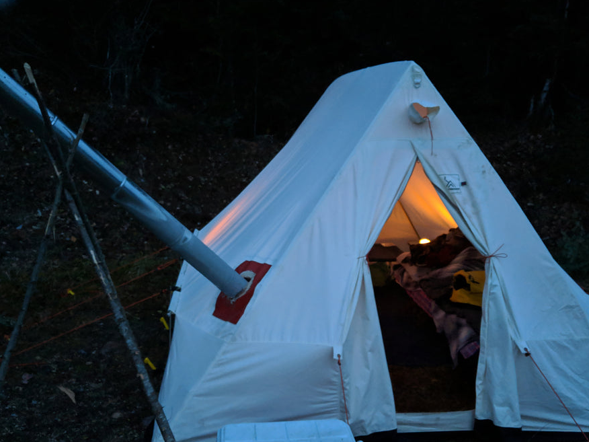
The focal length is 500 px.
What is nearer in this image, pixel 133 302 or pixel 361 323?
pixel 361 323

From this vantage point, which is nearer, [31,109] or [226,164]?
[31,109]

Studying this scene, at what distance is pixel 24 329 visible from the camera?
523cm

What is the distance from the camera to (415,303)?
5.60 metres

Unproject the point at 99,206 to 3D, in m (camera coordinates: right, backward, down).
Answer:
(-3.18, -8.08, -0.24)

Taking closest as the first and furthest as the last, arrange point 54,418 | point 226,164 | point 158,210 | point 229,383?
point 158,210 < point 229,383 < point 54,418 < point 226,164

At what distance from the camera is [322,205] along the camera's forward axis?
3.70 metres

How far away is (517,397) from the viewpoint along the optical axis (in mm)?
3467

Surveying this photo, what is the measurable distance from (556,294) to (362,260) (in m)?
1.50

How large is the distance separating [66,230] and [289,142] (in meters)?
3.87

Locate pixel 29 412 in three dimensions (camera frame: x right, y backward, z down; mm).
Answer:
(-2138, -3948, 1542)

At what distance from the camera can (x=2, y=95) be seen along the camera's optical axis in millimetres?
2312

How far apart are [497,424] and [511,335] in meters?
0.63

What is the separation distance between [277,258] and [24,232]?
5329mm

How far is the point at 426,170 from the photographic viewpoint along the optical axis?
3805 millimetres

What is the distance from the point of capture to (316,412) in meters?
3.32

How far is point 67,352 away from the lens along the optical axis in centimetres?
487

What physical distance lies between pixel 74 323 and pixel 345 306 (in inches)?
137

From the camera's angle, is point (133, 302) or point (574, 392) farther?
point (133, 302)

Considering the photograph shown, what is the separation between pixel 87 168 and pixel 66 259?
4884 millimetres

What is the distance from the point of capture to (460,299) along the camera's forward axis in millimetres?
4643

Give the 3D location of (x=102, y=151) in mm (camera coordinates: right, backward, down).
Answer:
(-3477, -9017, -1252)

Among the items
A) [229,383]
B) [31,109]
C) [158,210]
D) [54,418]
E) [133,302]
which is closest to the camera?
[31,109]
